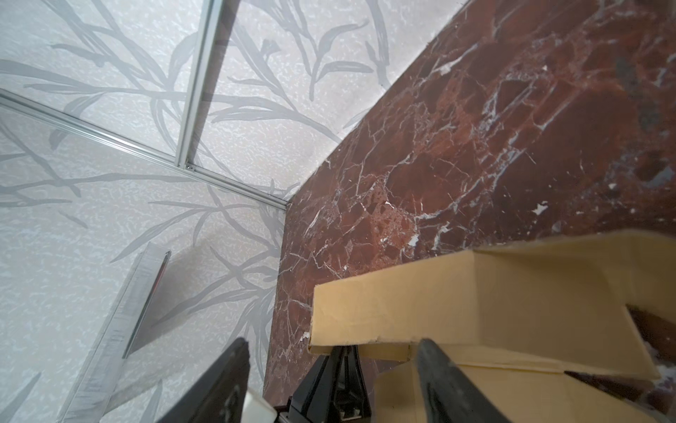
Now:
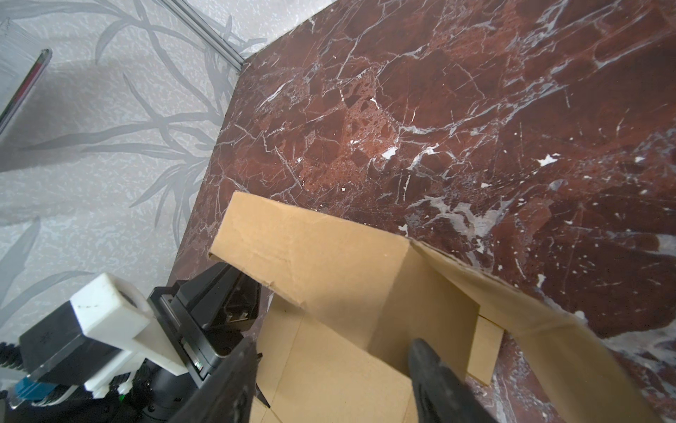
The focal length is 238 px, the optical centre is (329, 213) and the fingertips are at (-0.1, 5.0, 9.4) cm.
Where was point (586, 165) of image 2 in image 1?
[573, 203]
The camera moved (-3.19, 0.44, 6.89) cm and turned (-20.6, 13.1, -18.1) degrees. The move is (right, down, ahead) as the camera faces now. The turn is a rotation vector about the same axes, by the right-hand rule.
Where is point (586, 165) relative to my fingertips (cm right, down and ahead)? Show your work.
Match in image 1: (573, 203)
Lens distortion: small
With the camera's turn undone = (573, 203) rotated by (20.6, -13.1, 18.1) degrees = (491, 183)
Shift in x = 491 - 586 = -95 px
Pixels from centre = 491 - 329 = 162 px
Depth = (focal length * move right - pixels from centre * move ahead) / shift = (238 * (-3.19) - 162 * 6.89) / (-95) = (-759.22 - 1116.18) / (-95) = -1875.4 / (-95) = 19.7 cm
Right of the camera: about 21.3 cm
Down from the camera: about -3.7 cm
From the fingertips = (right, down, depth) - fingertips = (21.3, -3.7, 19.7) - (-0.1, 5.0, 9.4) = (21.4, -8.7, 10.3) cm
Between the fingers? no
